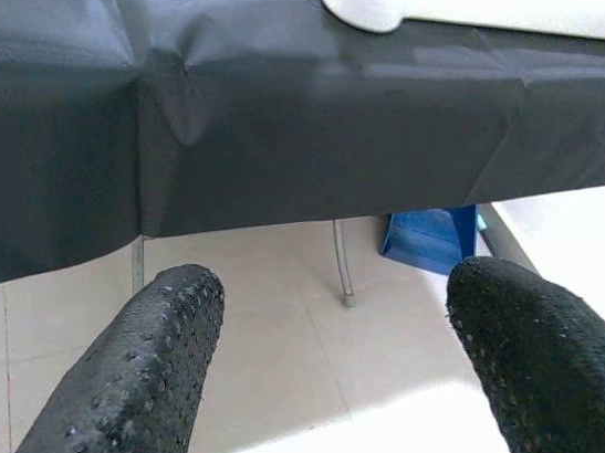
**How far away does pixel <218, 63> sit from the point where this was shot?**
0.237 m or so.

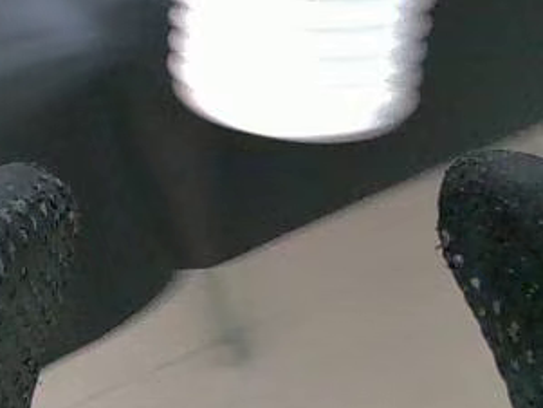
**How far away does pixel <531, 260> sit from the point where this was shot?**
0.083 m or so.

